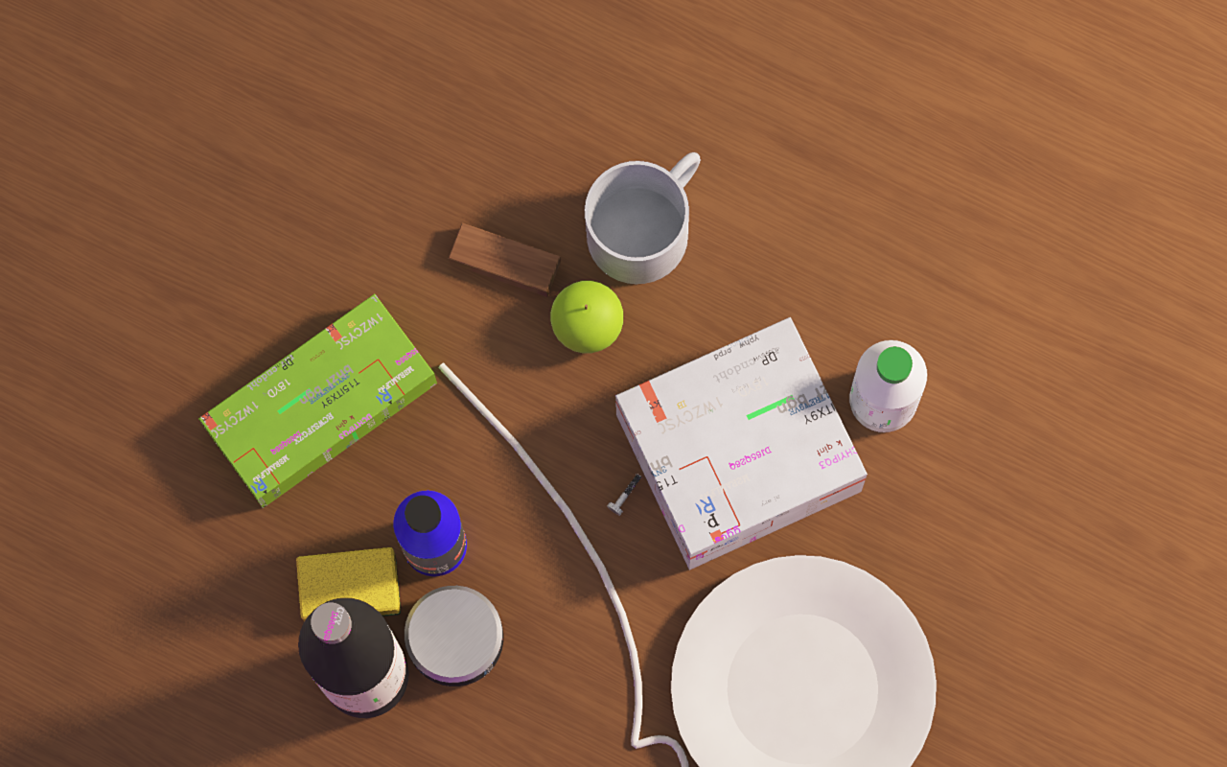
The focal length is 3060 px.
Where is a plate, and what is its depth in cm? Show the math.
Location: (803, 670)
Edges: (674, 661), (933, 661)
Size in pixels = 933 − 674 = 259 px
True size ≈ 22.4 cm
Distance = focal length × true size ÷ size in pixels = 3060 × 22.4 ÷ 259 = 264.6 cm
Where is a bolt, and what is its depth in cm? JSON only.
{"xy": [623, 496], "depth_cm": 270.7}
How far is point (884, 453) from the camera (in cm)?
272.3
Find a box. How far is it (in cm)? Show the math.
Location: (740, 443)
Edges: (649, 484), (830, 401)
Size in pixels = √((830 − 649)² + (484 − 401)²) = 199 px
True size ≈ 17.3 cm
Distance = focal length × true size ÷ size in pixels = 3060 × 17.3 ÷ 199 = 266.0 cm
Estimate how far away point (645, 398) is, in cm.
265.7
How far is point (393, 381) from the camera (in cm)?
270.2
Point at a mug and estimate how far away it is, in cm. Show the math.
Location: (639, 219)
Edges: (627, 282), (645, 162)
Size in pixels = √((645 − 627)² + (282 − 162)²) = 121 px
True size ≈ 10.8 cm
Distance = focal length × true size ÷ size in pixels = 3060 × 10.8 ÷ 121 = 273.1 cm
